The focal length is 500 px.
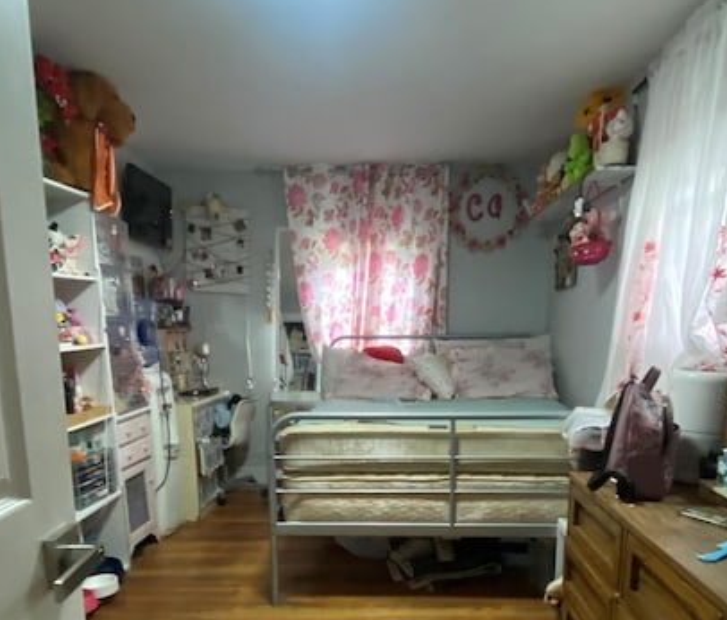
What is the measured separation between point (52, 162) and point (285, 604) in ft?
7.26

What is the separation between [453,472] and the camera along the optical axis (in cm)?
212

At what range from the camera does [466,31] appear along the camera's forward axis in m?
1.88

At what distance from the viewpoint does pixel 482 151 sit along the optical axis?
10.7 ft

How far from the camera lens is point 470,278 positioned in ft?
12.0

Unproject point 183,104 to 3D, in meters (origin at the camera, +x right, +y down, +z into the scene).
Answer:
(-0.89, -1.02, 2.61)

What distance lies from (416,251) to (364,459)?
70.4 inches

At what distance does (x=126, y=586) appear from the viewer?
7.92 ft

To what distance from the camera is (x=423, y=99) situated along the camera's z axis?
2.48 m

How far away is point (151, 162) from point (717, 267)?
3.37m

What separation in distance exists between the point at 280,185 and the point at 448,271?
4.57 feet

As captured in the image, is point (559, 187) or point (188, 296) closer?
point (559, 187)

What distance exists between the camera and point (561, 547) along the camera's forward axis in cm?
193

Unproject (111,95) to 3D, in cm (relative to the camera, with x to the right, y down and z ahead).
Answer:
(-112, -95, 236)

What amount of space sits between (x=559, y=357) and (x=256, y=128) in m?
2.36

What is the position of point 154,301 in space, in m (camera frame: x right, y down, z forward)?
(-1.33, -0.04, 3.28)

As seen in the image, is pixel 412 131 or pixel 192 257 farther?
pixel 192 257

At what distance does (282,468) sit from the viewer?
2.24m

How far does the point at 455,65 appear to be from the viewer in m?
2.13

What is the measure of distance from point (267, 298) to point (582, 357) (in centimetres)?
223

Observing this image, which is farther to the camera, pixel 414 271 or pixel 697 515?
pixel 414 271

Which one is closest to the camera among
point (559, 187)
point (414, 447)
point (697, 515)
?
point (697, 515)

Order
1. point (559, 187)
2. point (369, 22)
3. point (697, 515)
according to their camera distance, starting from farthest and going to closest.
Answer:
point (559, 187)
point (369, 22)
point (697, 515)
